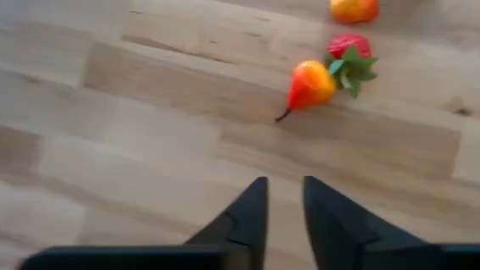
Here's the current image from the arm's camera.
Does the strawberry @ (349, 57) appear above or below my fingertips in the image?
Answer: above
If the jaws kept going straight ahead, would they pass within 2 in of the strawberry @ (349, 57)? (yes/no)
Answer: no
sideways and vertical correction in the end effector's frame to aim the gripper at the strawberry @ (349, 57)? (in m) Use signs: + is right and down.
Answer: [0.044, -0.043]
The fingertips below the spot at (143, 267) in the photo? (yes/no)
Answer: no
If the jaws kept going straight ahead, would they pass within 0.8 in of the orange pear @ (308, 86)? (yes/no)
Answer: no
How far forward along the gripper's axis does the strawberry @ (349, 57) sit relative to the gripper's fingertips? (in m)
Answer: 0.084
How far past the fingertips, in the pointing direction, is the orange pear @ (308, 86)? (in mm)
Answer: 81
